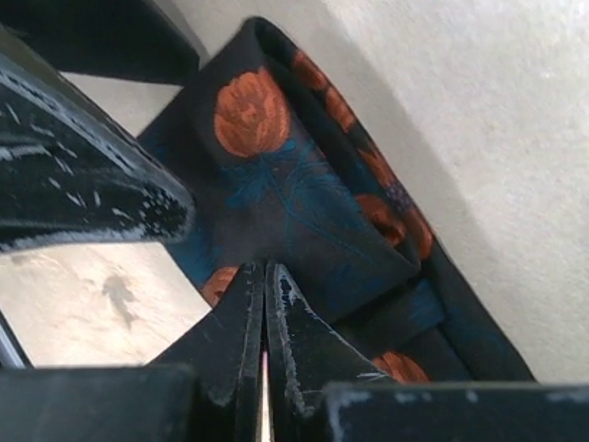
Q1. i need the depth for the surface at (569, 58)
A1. 154 mm.

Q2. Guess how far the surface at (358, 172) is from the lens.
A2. 165 mm.

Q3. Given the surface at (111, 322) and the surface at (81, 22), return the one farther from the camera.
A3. The surface at (111, 322).

